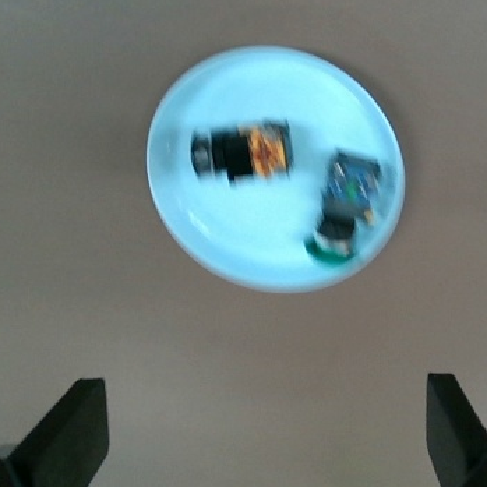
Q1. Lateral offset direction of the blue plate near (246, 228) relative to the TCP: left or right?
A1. left

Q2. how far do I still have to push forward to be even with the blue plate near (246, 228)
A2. 258 mm forward.

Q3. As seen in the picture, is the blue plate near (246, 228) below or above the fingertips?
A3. Above.

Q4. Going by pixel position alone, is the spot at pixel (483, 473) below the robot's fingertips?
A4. Yes.

